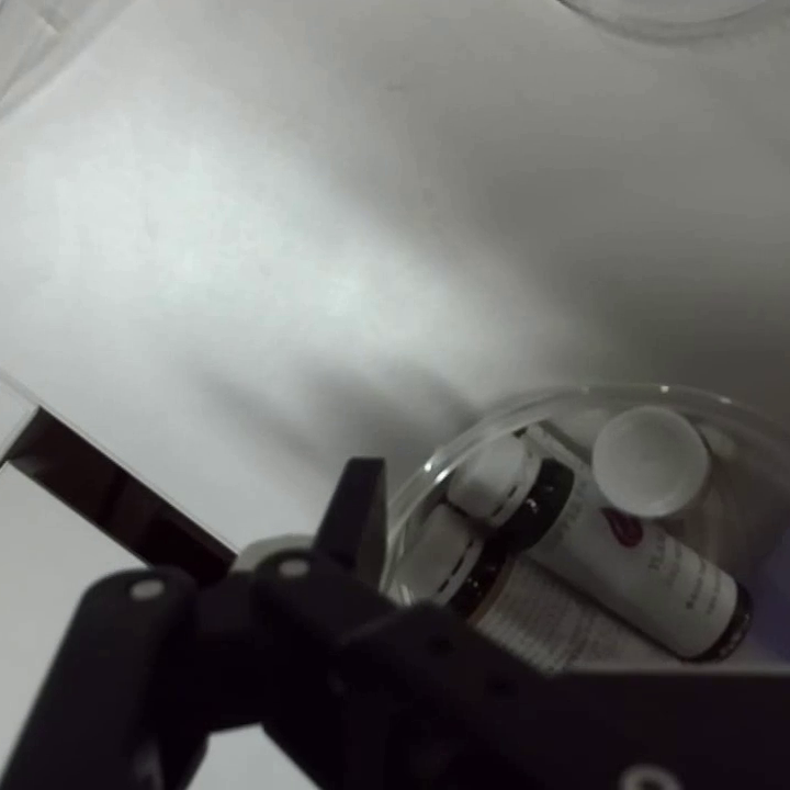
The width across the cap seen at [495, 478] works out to 1.6 centimetres.
